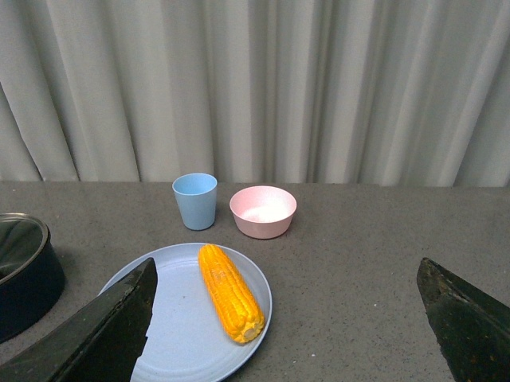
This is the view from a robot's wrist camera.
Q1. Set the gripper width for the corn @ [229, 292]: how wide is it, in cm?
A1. 4.7 cm.

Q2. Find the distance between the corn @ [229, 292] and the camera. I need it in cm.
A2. 38.5 cm.

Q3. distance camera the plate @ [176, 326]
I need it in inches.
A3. 15.6 in.

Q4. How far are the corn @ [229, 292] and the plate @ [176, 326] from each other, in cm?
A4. 8.4 cm.

